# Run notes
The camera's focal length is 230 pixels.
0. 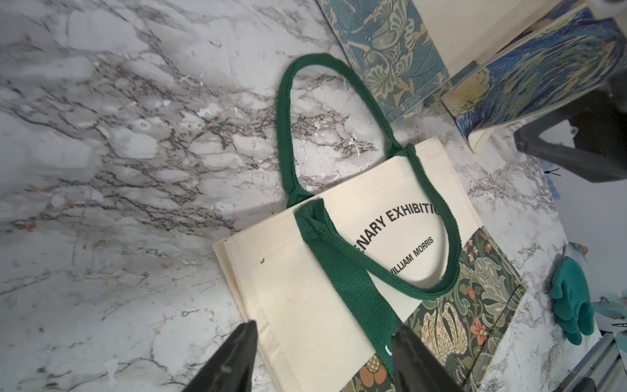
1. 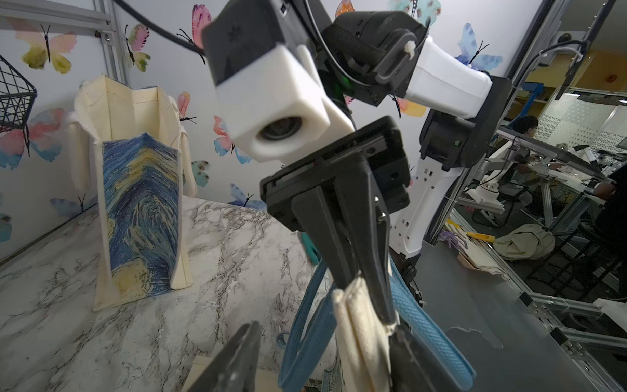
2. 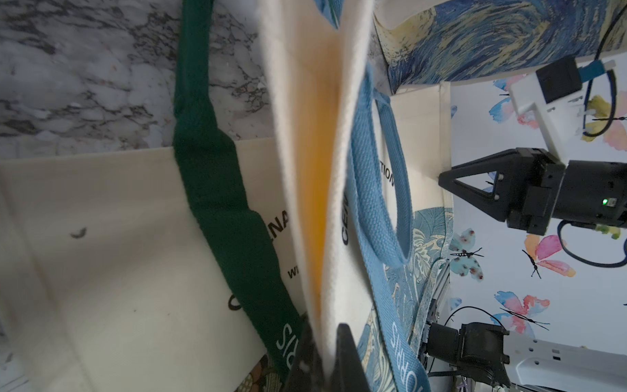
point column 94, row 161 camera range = 10.9 cm.
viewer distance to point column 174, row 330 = 12.7 cm.
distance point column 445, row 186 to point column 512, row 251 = 55.3 cm.
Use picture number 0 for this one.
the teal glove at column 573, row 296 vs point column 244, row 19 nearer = Point column 244, row 19.
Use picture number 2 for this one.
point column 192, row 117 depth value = 13.9 cm.
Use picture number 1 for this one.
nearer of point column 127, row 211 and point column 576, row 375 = Point column 127, row 211.
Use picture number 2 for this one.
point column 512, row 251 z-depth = 61.4 cm.
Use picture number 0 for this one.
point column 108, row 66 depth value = 19.9 cm.
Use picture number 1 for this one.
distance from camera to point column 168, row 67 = 64.0 cm.
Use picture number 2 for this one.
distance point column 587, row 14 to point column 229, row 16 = 38.3 cm.
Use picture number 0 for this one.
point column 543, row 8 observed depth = 21.0 cm.
